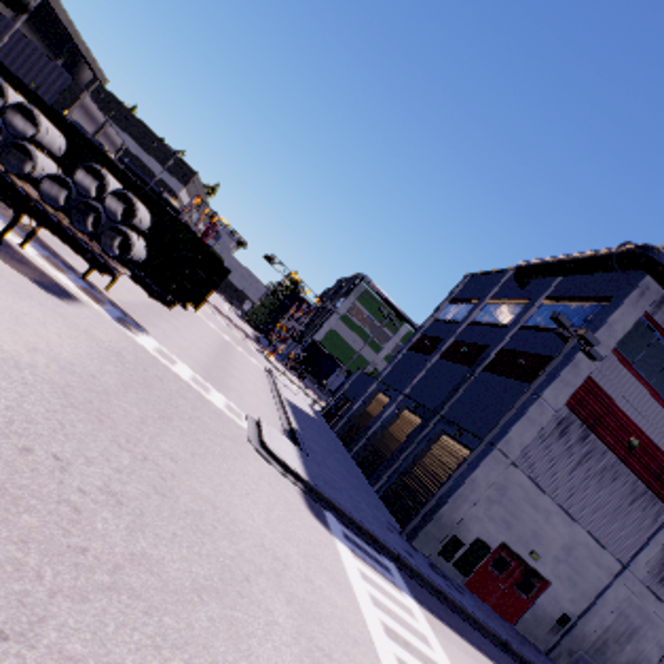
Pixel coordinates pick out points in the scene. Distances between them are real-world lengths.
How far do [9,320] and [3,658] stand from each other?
915 cm

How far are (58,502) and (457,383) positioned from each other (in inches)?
1096

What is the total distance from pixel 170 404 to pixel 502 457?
13.7 meters

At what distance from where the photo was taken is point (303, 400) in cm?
5385

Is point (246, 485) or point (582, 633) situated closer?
point (246, 485)

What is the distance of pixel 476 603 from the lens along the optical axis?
76.7ft

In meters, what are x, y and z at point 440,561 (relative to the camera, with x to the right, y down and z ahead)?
(4.27, 9.01, 24.94)

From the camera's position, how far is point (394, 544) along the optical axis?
21168 millimetres

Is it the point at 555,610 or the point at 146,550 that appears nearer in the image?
the point at 146,550

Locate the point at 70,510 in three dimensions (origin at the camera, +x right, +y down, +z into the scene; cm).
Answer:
(-284, 201, 747)

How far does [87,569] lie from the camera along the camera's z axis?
6533mm

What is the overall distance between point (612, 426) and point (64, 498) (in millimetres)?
22888

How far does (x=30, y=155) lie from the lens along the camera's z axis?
1976 centimetres

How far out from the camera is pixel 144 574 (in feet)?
24.0

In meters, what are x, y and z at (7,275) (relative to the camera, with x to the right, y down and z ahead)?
(-6.99, -1.02, 15.98)

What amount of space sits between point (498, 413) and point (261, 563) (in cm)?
1878

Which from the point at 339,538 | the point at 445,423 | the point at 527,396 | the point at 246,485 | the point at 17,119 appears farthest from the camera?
the point at 445,423

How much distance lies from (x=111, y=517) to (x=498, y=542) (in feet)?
66.9

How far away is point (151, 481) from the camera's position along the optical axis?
1033 cm

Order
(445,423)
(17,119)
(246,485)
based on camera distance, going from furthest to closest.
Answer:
(445,423)
(17,119)
(246,485)

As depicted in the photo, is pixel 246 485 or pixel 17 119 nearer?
pixel 246 485

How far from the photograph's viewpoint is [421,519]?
25.3m

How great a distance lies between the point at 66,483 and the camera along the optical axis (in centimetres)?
807
